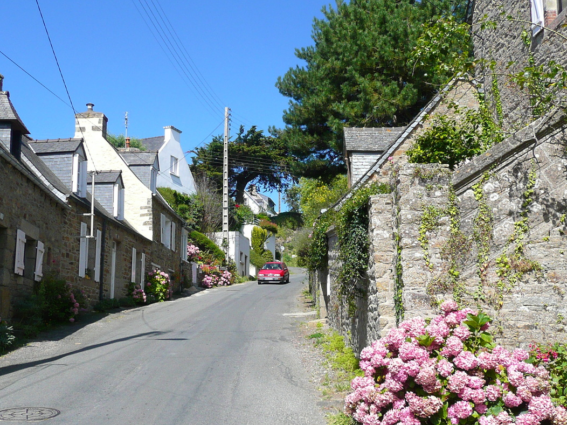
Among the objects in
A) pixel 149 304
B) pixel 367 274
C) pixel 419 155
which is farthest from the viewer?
pixel 149 304

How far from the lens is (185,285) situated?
97.2ft

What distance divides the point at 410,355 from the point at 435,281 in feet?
6.30

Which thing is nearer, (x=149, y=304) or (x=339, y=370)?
(x=339, y=370)

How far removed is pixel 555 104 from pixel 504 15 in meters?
6.02

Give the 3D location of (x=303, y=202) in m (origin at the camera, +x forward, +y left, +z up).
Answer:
(33.03, -1.12, 0.54)

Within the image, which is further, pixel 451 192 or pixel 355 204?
pixel 355 204

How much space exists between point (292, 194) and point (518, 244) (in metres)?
47.9

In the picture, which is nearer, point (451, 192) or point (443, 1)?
point (451, 192)

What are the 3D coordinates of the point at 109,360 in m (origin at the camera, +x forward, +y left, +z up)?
(10.05, 3.04, -2.59)

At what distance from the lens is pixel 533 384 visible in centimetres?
485

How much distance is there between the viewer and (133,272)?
73.4ft

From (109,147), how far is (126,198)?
9.25ft

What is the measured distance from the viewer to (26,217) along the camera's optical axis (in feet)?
45.9

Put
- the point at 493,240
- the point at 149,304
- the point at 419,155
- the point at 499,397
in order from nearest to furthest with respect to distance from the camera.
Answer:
the point at 499,397 < the point at 493,240 < the point at 419,155 < the point at 149,304

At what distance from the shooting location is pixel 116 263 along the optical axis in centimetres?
2069

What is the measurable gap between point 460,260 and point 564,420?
7.97 ft

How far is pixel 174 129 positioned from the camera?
4249 cm

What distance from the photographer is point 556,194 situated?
243 inches

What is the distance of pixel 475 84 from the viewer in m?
10.5

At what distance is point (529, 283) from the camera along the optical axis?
6.22 metres

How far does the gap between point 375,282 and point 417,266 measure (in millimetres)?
850

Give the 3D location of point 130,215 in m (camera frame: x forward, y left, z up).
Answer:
(24.72, 6.51, -0.12)
